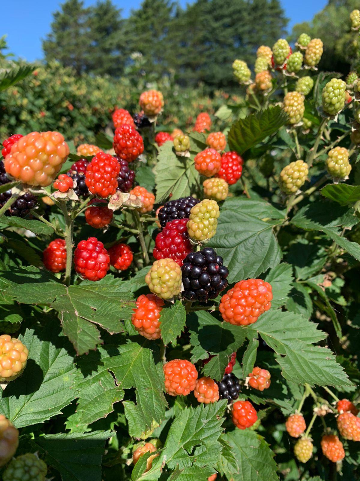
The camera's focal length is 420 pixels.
the green leaf at (245, 244) observed depth (centimetres) = 24.6
the green unripe blackberry at (333, 96) observed depth (centimetres) = 23.5
the ripe black blackberry at (203, 275) observed depth (centimetres) = 17.3
the unripe red blackberry at (246, 302) observed depth (centimetres) = 17.3
the berry stem at (67, 241) observed depth (centimetres) = 19.6
the pale yellow blackberry at (203, 220) observed depth (centimetres) = 17.7
distance from camera to pixel (234, 232) (centimetres) = 24.8
pixel (190, 268) camera distance (centimetres) = 17.6
